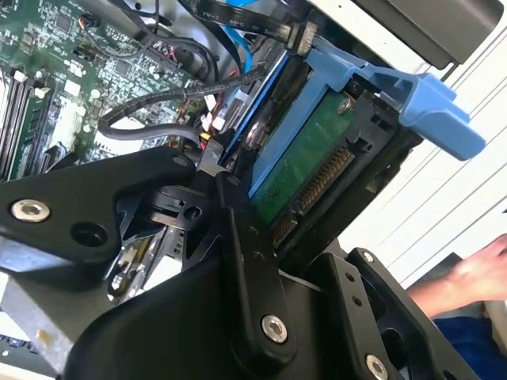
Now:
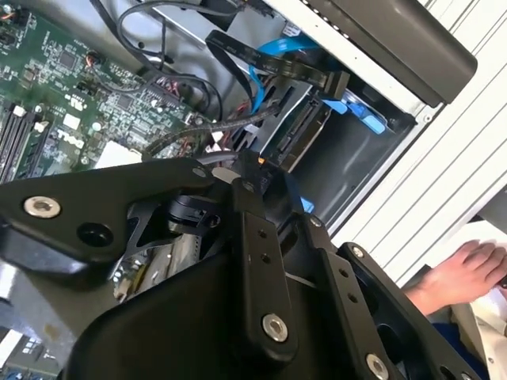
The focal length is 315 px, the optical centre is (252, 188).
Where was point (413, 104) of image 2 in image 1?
[414, 64]
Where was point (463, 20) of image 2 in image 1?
out of view
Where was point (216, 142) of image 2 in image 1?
[210, 111]
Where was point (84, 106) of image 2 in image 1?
[83, 72]
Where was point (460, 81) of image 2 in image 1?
[477, 35]
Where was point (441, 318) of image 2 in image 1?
[472, 312]
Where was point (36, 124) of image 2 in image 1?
[36, 90]
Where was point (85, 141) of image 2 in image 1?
[87, 108]
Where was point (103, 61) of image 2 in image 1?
[97, 23]
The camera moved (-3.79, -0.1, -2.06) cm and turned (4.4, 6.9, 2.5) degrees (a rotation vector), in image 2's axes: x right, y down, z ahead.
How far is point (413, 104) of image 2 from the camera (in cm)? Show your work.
In image 1: (414, 64)
Lens distortion: small
Without the rotation = (414, 64) rotated by (-4.4, -6.9, -2.5) degrees = (361, 91)
Parallax in x = 361 - 413 = -52 px
Pixels from centre = 361 - 252 = 109 px
Depth = (focal length * move right - pixels from centre * move ahead) / parallax = (315 * (-3.79) - 109 * (-2.06)) / (-52) = (-1193.85 - (-224.54)) / (-52) = -969.31 / (-52) = 18.6 cm
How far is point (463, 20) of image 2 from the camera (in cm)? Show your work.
In image 1: out of view, so can't triangulate
Depth: about 32.2 cm
